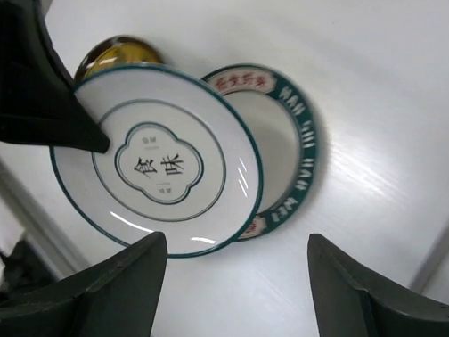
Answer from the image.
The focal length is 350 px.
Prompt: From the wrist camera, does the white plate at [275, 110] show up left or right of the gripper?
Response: Right

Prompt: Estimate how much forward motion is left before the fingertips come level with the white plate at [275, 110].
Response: 8.2 in

